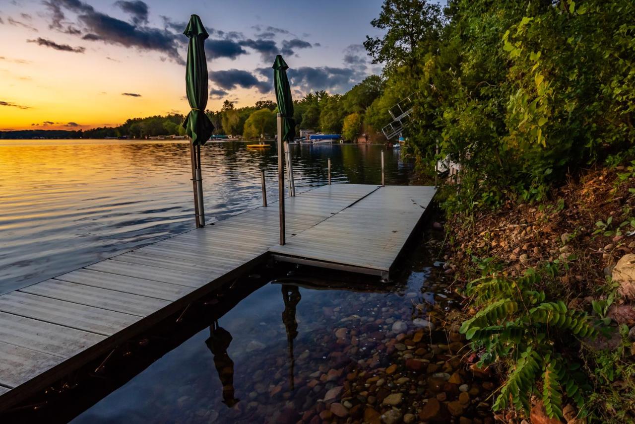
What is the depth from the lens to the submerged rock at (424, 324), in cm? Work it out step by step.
Opposite edges: (412, 321), (433, 325)
Physical size across the line of sight ≈ 31.7 cm
Size in the image = √((433 - 412)² + (325 - 321)²) = 21 px
Focal length ≈ 350 px
Distance from the camera = focal length × physical size / size in the image = 350 × 31.7 / 21 = 528.3 cm
